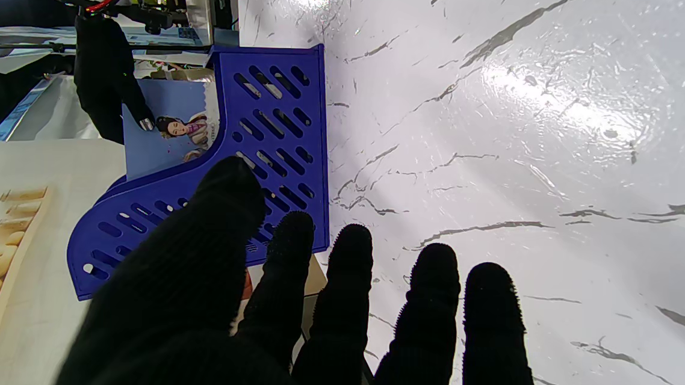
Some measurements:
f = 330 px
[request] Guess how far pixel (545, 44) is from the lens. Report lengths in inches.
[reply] 6.6
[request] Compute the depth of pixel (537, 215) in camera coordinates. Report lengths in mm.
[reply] 179
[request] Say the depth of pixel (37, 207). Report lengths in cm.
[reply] 75.5
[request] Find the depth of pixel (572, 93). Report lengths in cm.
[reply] 15.8
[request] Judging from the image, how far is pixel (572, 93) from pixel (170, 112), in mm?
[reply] 450
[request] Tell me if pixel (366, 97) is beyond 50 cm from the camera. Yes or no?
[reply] No
